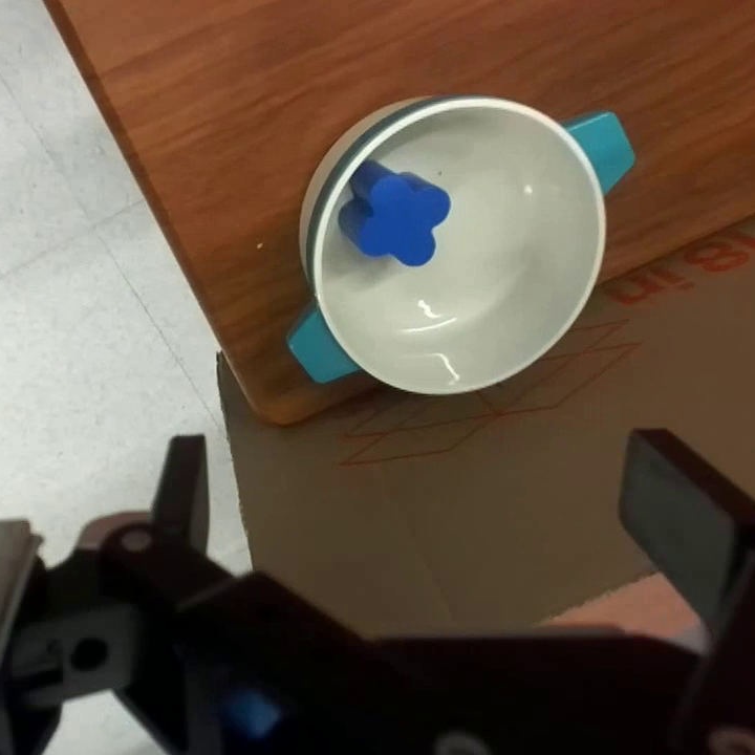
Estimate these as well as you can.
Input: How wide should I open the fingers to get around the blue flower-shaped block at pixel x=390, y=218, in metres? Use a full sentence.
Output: For the blue flower-shaped block at pixel x=390, y=218, the width is 0.039 m.
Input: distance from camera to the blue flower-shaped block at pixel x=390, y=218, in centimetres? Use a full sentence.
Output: The distance between the lens and the blue flower-shaped block at pixel x=390, y=218 is 34.0 cm.
